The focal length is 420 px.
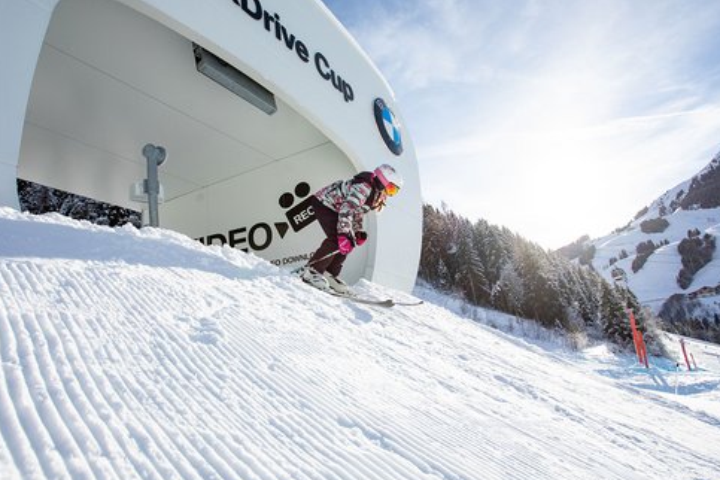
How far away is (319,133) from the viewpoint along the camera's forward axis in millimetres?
7695

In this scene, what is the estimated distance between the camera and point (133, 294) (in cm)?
232

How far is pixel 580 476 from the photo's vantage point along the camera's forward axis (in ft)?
6.54

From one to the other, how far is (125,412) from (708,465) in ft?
11.7

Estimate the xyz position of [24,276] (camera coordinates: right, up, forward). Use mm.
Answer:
(-1664, -182, 2003)

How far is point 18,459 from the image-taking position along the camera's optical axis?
0.96 meters

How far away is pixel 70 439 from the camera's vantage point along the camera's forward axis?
1092mm

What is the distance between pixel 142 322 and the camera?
6.61 feet

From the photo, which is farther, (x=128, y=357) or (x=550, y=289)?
(x=550, y=289)

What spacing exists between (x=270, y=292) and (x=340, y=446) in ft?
6.77

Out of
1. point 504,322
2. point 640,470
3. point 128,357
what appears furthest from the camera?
point 504,322

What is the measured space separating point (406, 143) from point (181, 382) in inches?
315

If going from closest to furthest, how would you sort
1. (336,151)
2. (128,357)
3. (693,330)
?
(128,357) → (336,151) → (693,330)

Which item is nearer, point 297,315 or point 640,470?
point 640,470

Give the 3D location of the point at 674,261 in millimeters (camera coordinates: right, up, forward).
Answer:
(54462, -3835, 75400)

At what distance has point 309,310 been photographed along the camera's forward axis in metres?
3.37

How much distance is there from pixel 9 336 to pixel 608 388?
5.55m

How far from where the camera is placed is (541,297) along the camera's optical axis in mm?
37940

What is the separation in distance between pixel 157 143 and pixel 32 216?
5.42m

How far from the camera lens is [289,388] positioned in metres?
1.88

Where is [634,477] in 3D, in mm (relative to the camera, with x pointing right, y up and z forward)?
(1423, -1240, 2229)

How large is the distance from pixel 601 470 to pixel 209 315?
2.26 m

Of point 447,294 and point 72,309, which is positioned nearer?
point 72,309
